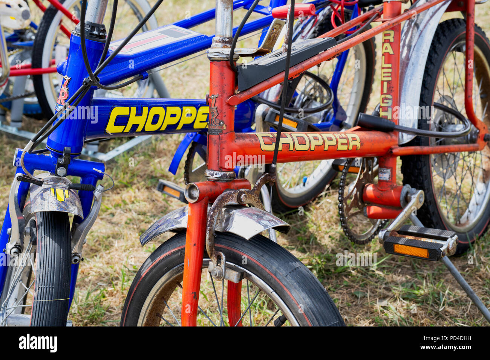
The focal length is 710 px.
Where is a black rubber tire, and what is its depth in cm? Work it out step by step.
Pixel: (258, 263)
Edge pixels: (140, 269), (324, 288)
Size in the image = √((324 - 140)² + (288 - 269)²) = 185 px
Actual size ≈ 32.0 cm
Distance = focal length · actual size / size in the image = 710 · 32.0 / 185 = 122.8 cm
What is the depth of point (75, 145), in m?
1.377
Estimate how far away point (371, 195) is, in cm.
168.3
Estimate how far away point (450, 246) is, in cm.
151.4
